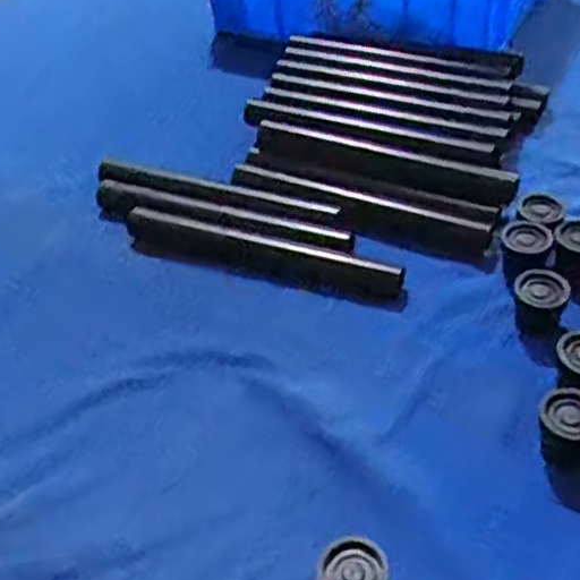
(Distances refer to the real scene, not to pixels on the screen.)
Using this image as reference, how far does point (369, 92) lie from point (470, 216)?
16.7 centimetres

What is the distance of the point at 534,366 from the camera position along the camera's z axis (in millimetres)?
528

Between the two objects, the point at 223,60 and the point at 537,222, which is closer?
the point at 537,222

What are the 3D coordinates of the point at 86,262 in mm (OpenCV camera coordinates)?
(-156, -22, 630)

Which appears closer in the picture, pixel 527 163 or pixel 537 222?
pixel 537 222

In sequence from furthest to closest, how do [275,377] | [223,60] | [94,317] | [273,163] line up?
[223,60] → [273,163] → [94,317] → [275,377]

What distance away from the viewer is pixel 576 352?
1.609 feet

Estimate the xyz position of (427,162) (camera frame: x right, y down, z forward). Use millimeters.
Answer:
(108, -100, 631)

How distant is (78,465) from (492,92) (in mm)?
433

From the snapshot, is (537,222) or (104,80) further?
(104,80)

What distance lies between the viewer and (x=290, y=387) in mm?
521

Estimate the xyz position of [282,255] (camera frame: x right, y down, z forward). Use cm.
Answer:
(-0.5, -2.6, 60.3)

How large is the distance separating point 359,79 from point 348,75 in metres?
0.013

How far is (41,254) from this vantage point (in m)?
0.647

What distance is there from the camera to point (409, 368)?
537mm

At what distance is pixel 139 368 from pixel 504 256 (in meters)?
0.265

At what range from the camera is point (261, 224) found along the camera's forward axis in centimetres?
62.4

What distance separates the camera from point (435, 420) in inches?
20.07

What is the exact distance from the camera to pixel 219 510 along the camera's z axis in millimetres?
474

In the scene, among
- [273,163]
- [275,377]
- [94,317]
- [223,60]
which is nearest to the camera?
[275,377]

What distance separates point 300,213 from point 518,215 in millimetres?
163

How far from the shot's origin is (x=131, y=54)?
0.823 metres

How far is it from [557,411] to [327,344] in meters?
0.152
